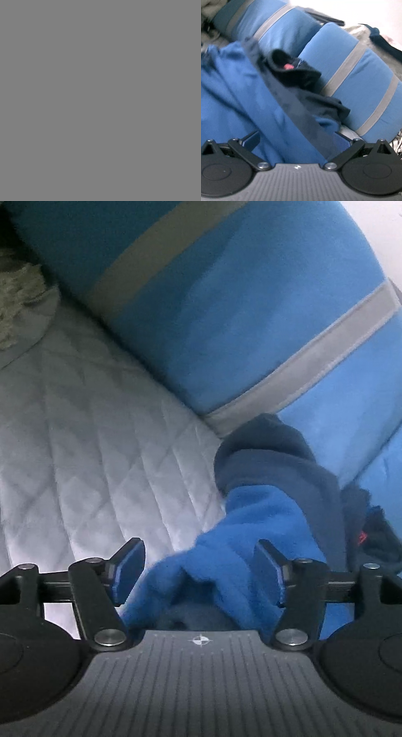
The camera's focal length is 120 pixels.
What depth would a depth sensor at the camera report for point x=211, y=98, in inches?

7.1 inches

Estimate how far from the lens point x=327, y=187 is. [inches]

1.5 inches

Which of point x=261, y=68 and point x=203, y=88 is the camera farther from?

Point x=261, y=68

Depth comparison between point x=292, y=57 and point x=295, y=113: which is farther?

Point x=292, y=57

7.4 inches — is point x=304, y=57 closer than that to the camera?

No

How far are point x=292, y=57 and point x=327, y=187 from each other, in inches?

17.7 inches

